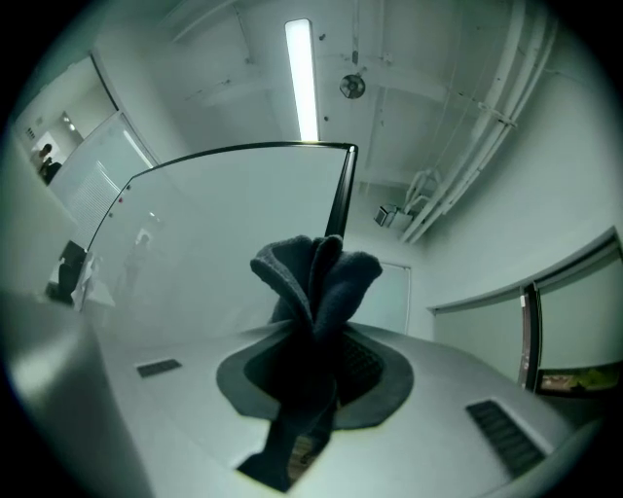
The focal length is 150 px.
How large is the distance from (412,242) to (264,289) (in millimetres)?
2630

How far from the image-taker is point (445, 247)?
5.431 feet

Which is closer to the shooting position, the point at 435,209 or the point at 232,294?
the point at 232,294

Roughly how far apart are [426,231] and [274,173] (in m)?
2.776

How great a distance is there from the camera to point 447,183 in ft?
3.761

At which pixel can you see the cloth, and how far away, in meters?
[316,276], 0.099 meters

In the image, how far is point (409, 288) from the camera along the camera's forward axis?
191.9 centimetres

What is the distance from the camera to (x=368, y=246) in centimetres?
228.0

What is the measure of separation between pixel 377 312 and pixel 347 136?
2560 millimetres

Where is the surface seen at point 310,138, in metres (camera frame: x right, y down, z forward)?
(-0.063, -1.107, 1.271)

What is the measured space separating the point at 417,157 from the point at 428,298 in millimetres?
2064

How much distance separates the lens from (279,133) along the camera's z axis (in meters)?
1.997

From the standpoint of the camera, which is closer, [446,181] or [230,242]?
[230,242]

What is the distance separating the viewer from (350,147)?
0.243 m

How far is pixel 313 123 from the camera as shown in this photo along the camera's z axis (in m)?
1.117

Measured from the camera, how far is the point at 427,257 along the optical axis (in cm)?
202.8

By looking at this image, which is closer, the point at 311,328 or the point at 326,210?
the point at 311,328

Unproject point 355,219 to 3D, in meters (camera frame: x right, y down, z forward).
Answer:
(0.697, -0.521, 2.518)
